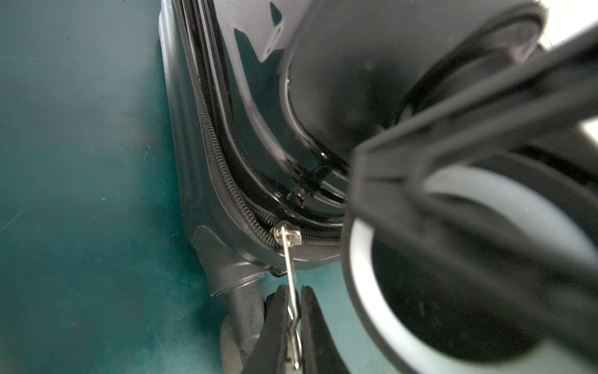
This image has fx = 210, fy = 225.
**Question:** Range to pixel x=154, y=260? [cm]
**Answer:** 17.1

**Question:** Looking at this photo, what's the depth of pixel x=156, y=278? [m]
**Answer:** 0.167

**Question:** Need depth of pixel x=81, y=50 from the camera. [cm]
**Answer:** 21.5

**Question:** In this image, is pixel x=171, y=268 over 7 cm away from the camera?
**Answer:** yes

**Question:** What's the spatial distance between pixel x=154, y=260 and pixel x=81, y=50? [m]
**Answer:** 0.220

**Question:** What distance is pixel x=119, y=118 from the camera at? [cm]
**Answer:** 20.6

